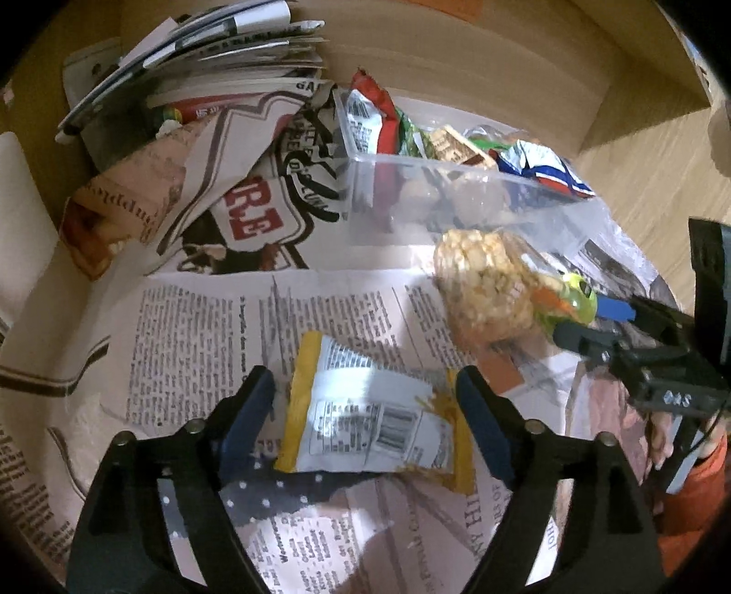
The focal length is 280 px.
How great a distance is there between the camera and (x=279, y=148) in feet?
0.774

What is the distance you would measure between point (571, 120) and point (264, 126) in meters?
0.520

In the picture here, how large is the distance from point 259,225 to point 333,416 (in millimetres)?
149

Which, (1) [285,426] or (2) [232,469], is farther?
(1) [285,426]

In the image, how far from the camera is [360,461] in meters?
0.093

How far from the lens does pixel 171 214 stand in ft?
0.585

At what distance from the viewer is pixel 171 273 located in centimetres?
14.3

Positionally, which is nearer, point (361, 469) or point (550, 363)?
point (361, 469)

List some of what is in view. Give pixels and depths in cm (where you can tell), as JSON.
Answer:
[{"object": "dark dotted scrap", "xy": [283, 498], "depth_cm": 9.1}, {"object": "yellow-edged snack packet", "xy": [375, 411], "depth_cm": 9.9}, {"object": "wood strip", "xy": [648, 182]}, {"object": "cardboard wall", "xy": [502, 59]}]

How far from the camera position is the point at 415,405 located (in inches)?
3.96

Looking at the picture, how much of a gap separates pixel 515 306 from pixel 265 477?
5.93 inches

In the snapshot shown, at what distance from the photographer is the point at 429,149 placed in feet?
0.558

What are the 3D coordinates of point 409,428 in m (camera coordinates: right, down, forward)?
(0.016, 0.050, 0.096)

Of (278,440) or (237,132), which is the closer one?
(278,440)

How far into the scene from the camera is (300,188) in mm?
220

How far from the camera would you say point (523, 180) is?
0.525 feet

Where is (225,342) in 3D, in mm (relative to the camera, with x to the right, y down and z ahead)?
(-71, 24, 129)
